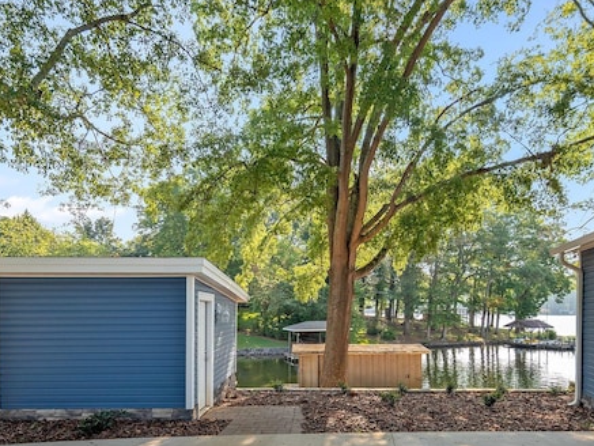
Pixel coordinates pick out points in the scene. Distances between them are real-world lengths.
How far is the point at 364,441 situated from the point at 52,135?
684cm

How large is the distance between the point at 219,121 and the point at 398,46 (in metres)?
3.57

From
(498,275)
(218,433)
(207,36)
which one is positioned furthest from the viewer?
(498,275)

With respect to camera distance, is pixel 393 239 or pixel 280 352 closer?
pixel 393 239

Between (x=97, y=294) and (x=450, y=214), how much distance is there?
240 inches

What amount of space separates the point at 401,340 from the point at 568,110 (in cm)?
2307

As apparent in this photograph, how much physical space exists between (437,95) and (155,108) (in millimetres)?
5801

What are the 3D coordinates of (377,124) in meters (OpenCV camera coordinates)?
(1.42, -1.73, 7.68)

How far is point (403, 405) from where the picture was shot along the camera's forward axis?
5885mm

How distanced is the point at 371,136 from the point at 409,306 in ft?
74.9

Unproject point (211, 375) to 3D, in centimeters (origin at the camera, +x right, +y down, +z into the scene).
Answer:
(-123, 222, 635)

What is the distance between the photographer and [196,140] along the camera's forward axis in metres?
8.53

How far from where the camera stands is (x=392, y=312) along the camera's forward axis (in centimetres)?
3499

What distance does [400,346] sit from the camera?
38.7 feet

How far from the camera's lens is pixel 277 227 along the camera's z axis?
32.6ft

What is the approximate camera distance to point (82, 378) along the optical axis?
5.39 m

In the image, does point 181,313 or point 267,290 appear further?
point 267,290

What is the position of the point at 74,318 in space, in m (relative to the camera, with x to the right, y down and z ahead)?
(-2.70, 1.17, 5.42)

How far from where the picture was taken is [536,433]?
441 cm

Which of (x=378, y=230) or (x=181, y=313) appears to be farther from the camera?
(x=378, y=230)

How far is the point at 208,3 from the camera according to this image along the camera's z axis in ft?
22.9

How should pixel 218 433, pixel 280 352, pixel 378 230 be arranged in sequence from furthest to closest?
pixel 280 352 → pixel 378 230 → pixel 218 433

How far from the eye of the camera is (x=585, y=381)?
5999mm
